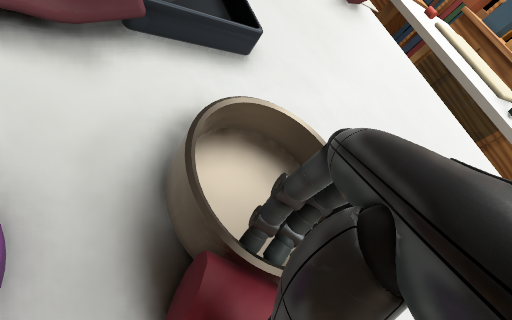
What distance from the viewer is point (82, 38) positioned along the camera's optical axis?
0.935 feet

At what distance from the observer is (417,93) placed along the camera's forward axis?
2.601ft

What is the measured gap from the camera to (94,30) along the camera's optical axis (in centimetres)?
29.9

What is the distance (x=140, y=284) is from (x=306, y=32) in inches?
22.53

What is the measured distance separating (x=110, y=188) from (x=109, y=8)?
0.546 ft

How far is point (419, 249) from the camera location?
67mm

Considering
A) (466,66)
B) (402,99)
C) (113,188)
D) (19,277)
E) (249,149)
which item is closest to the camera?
(19,277)

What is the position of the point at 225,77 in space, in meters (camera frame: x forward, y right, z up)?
(0.373, -0.040, 0.107)

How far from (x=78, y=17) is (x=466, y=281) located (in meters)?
0.318

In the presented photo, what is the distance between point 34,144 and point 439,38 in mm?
1937

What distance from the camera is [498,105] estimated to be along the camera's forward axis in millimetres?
1413

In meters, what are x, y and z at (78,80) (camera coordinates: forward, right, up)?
(0.257, -0.159, 0.071)

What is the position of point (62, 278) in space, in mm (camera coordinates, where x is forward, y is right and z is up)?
(177, -119, -73)

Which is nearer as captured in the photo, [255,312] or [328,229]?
[328,229]

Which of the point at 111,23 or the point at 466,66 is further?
the point at 466,66

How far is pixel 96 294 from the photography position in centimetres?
18.1

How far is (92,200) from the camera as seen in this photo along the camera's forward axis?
21.0cm

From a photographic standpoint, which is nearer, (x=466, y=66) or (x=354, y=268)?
(x=354, y=268)

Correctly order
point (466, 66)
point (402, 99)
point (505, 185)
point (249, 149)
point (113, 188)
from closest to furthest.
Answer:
point (505, 185), point (113, 188), point (249, 149), point (402, 99), point (466, 66)

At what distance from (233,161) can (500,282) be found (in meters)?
0.249

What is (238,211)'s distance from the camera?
261 millimetres

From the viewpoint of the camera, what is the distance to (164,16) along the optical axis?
0.324 m
